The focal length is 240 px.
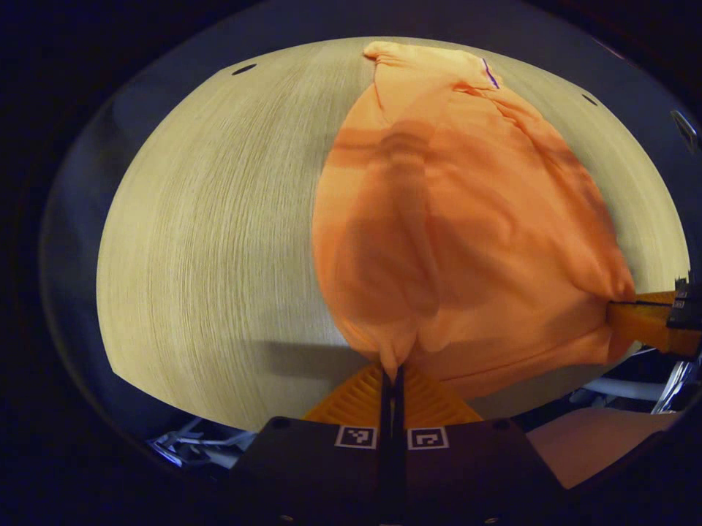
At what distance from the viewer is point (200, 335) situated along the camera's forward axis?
143mm

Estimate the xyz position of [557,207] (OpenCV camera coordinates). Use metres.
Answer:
(0.177, -0.059, 0.140)

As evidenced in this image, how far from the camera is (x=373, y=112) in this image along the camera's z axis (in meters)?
0.173

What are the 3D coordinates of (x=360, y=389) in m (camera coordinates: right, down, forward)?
(0.002, 0.073, 0.104)

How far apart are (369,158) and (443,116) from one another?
0.312ft

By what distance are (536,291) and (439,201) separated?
0.338 feet

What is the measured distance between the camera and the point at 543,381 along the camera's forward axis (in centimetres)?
12.2

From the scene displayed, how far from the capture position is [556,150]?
0.148 m

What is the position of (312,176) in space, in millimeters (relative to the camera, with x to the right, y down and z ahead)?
(-31, -74, 166)

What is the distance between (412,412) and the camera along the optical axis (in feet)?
0.260

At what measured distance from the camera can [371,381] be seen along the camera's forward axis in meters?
0.111

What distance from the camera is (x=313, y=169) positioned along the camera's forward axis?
16.7 cm

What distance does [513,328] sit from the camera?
12.4 cm

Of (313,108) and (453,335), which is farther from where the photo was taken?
(313,108)

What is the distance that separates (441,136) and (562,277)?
0.167 meters

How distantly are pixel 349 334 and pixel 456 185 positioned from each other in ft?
0.453

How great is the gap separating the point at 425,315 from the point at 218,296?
0.143m

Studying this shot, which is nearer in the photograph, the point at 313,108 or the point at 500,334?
the point at 500,334

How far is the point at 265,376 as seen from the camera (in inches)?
5.41

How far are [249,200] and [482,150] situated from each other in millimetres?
193

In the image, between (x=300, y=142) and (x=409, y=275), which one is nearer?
(x=409, y=275)
